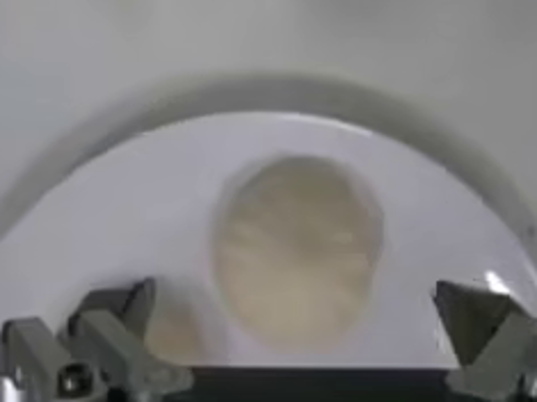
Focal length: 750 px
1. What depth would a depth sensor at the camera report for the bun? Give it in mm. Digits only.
374
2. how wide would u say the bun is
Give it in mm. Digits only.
83
